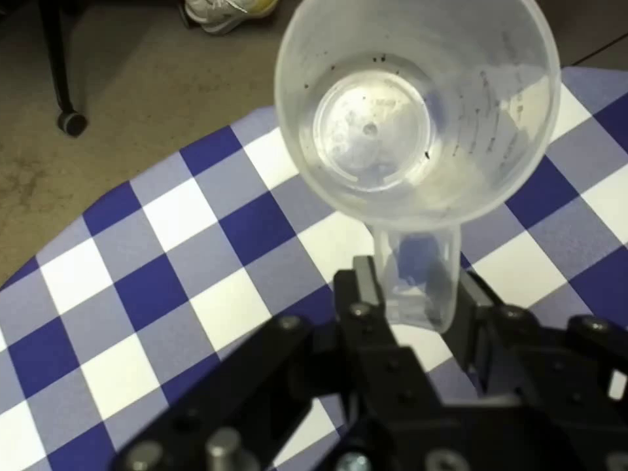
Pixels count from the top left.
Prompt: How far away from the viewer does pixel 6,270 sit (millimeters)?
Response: That's 1189 mm.

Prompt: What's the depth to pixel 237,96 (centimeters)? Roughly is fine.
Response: Approximately 124 cm.

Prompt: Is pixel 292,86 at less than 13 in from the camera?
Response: yes

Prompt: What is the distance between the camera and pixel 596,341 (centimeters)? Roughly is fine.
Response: Estimated at 11 cm.

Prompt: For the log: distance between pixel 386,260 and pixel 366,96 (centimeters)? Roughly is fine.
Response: Somewhere around 9 cm.

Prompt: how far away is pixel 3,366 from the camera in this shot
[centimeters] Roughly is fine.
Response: Maybe 34 cm.

